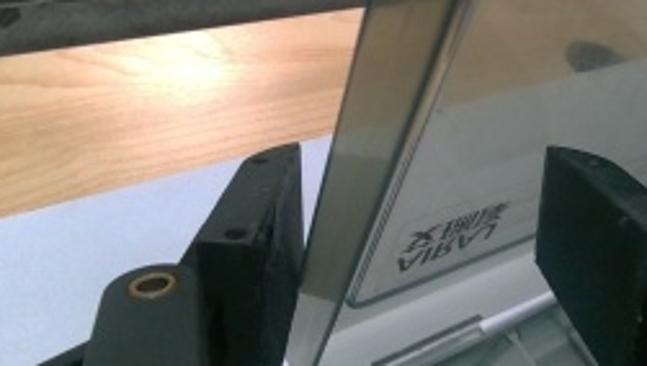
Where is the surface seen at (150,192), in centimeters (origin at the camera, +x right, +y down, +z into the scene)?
(-5.7, 0.3, 19.0)

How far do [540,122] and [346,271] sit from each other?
0.144 feet

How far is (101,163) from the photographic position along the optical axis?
221 millimetres

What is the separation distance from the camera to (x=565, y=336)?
6.99 inches

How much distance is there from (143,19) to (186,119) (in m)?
1.225

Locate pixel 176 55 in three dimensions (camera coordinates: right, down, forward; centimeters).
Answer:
(-6.8, -6.0, 26.8)

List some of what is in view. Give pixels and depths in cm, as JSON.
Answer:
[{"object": "lid", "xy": [452, 233], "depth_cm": 10.7}]

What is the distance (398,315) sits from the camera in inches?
4.69

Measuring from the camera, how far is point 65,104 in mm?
237

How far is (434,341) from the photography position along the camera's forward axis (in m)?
0.122

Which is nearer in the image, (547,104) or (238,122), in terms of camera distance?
(547,104)

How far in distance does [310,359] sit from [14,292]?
102 mm

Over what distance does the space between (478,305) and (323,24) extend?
0.207m

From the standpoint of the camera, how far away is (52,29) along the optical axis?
1.287m

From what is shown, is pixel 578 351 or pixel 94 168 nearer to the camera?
pixel 578 351

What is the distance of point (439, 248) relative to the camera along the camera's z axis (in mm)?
109

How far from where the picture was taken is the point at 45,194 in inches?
8.18

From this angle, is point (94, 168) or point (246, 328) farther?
point (94, 168)
